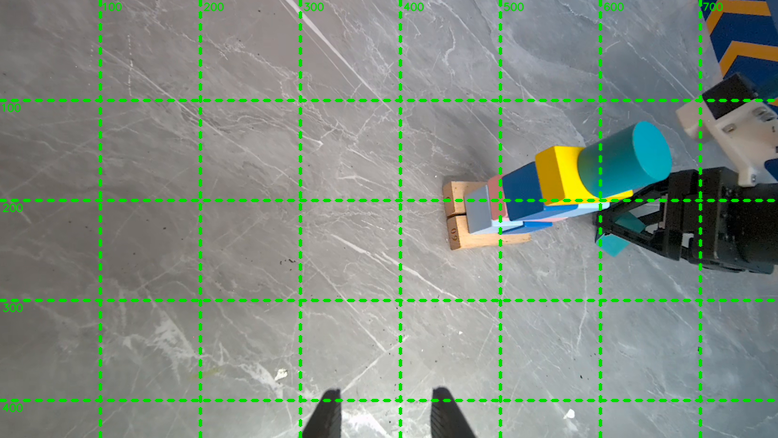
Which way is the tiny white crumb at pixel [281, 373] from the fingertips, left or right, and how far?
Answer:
6.5 centimetres to the left.
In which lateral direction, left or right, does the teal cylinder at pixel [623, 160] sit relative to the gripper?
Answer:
Right.
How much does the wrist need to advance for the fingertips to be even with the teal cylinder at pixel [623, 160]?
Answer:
Roughly 9.5 centimetres.
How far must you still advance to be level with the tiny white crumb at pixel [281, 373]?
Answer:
Roughly 8.0 centimetres.
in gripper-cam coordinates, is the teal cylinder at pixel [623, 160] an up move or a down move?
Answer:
Up.
